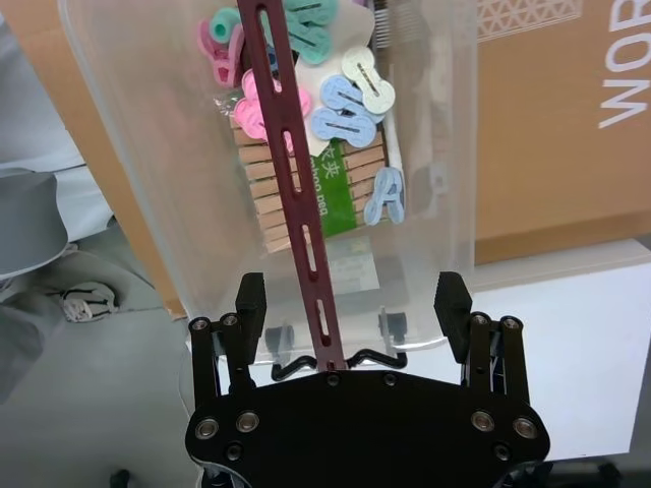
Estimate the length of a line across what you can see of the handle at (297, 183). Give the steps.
Actual span ≈ 1.7 cm
Opposite edges: (278, 187), (312, 180)
Span in pixels = √((312 − 278)² + (187 − 180)²) = 35 px
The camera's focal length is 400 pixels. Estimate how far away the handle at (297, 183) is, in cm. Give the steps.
Depth = focal length × actual span ÷ span in pixels = 400 × 1.7 ÷ 35 = 19.4 cm
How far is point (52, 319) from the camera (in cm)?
99.6
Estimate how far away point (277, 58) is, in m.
0.17
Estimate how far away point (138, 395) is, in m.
1.33
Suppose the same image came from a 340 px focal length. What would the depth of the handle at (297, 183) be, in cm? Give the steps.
Depth = focal length × actual span ÷ span in pixels = 340 × 1.7 ÷ 35 = 16.5 cm
